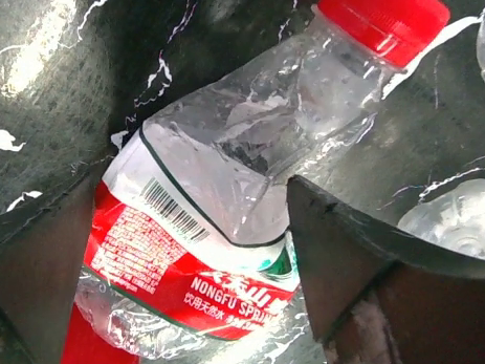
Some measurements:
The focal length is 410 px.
[request] Reading the photo row by row from the top, which of the labelled bottle near x=189, y=259 or the red cap near x=373, y=2 would you reach first?
[reply] the red cap
[request] Using the usual image convention with the origin at the top-left corner, which has a smaller row index: the red cap near x=373, y=2 or the labelled bottle near x=189, y=259?
[reply] the red cap
[request] Counting the red cap near x=373, y=2 and the labelled bottle near x=189, y=259, how many lie further left in the image than the labelled bottle near x=189, y=259: one or none?
[reply] none
[request] Of the labelled bottle near x=189, y=259 and the red cap near x=373, y=2, how many sit further right in the photo than the red cap near x=373, y=2: one or none?
[reply] none
